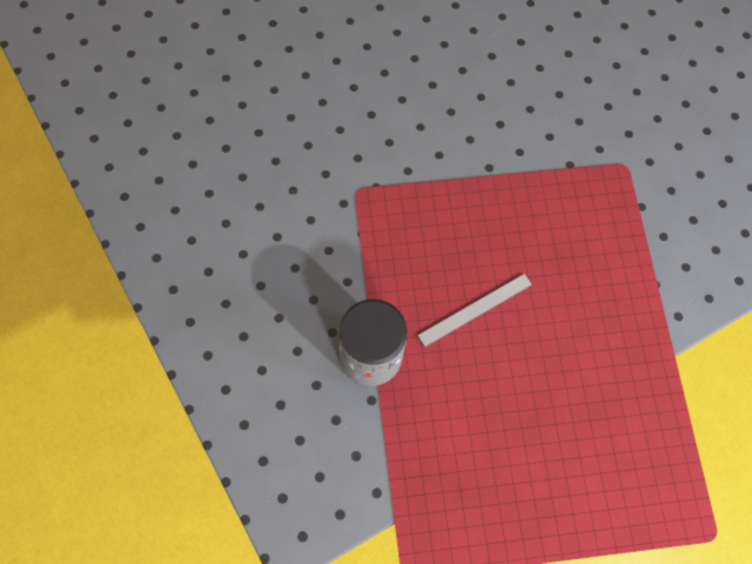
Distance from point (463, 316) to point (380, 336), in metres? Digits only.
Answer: 0.16
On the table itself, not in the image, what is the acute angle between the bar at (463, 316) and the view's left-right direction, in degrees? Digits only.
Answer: 31
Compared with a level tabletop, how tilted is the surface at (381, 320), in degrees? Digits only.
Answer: 0
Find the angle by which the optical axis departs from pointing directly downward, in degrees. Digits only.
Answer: 20
